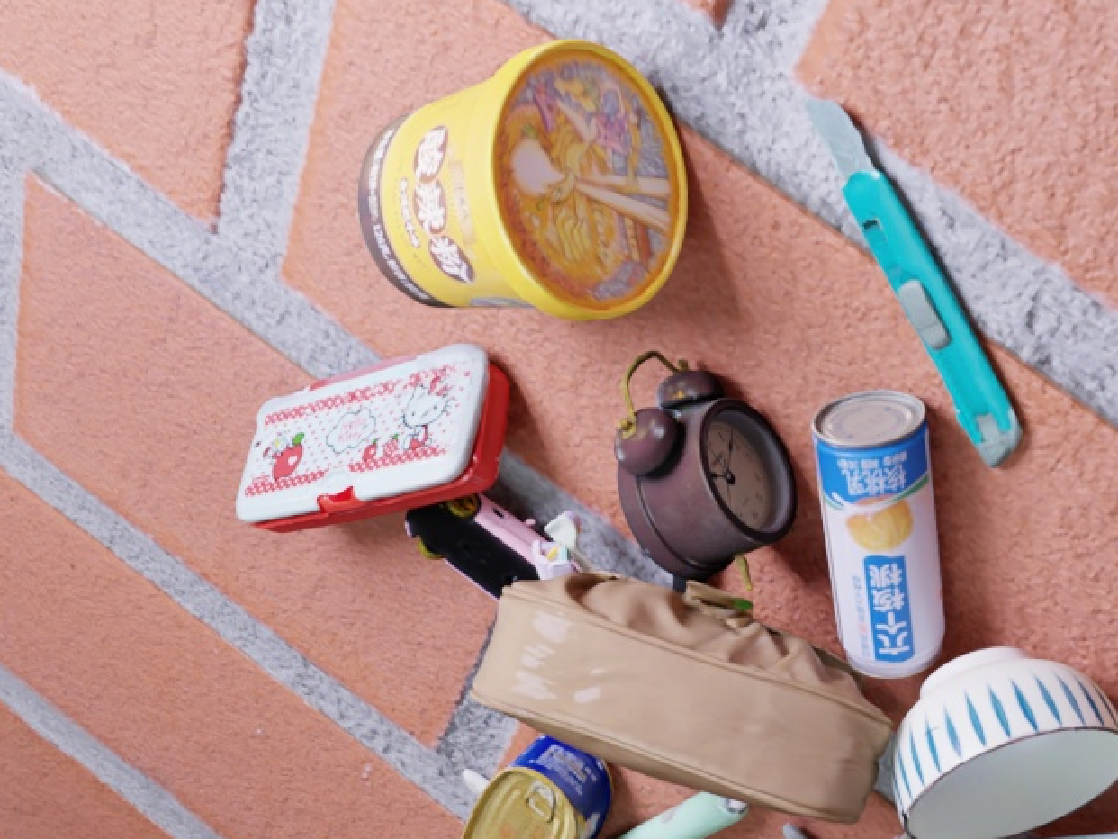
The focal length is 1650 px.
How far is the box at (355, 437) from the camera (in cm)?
93.3
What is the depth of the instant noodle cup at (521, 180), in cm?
75.5
